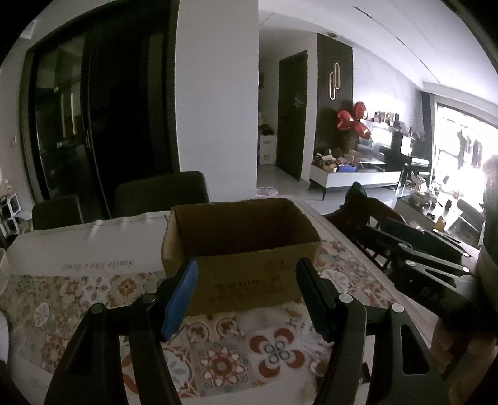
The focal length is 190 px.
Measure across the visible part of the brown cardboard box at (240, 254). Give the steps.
Actual size ≈ 20.3 cm
Opposite edges: (237, 202), (245, 310)
Size in the image = √((245 - 237)² + (310 - 202)²) = 108 px
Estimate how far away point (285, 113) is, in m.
2.959
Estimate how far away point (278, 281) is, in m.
0.287
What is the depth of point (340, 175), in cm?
220.5
